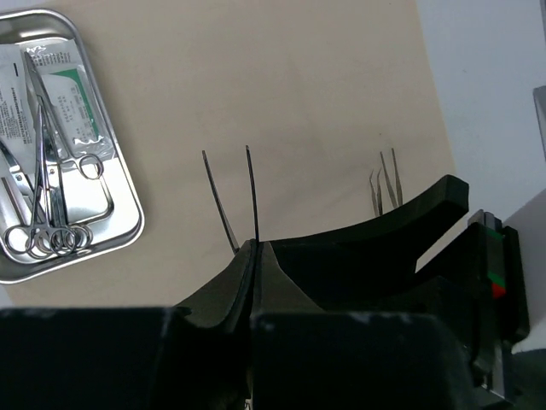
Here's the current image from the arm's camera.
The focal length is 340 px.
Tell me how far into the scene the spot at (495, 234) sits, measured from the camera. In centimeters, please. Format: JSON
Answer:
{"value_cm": 12.4}
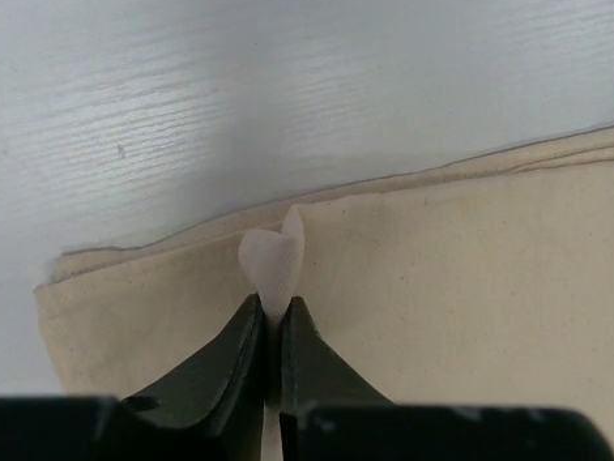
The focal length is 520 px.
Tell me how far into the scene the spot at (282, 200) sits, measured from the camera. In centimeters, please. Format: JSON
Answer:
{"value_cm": 16.5}
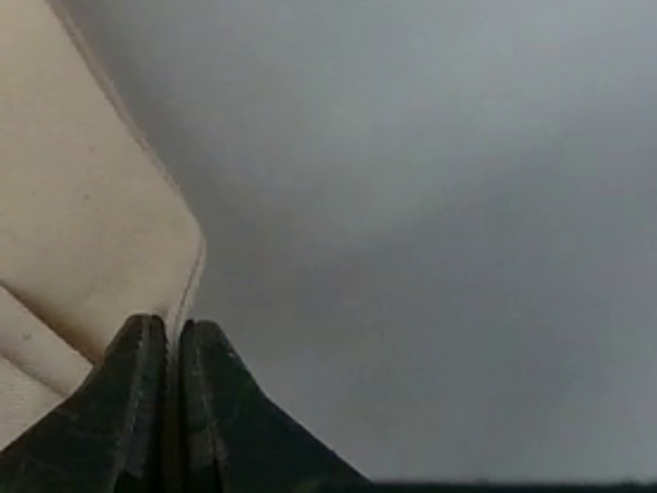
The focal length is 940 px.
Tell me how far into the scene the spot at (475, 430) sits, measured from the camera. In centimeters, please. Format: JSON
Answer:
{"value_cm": 22.2}
